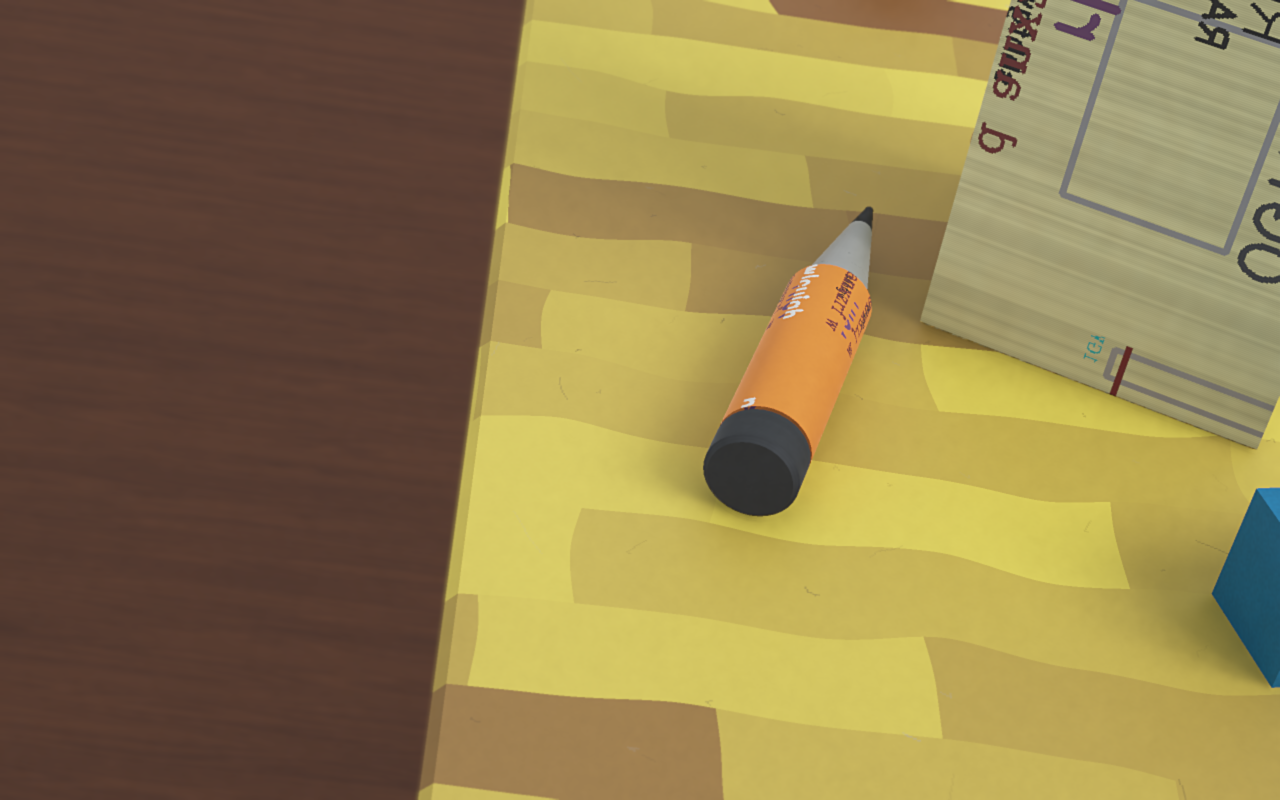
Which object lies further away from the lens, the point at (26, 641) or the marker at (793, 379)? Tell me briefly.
Probably the point at (26, 641).
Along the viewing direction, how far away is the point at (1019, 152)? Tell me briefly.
Approximately 40.6 centimetres.
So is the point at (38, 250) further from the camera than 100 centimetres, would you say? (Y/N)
Y
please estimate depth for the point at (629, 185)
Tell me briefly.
Approximately 46.1 centimetres.
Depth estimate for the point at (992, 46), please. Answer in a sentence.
I'd say 54.1 centimetres.
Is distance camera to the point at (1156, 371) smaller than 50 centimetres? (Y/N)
Y
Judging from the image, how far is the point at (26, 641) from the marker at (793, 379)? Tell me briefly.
About 126.2 centimetres, straight-line.
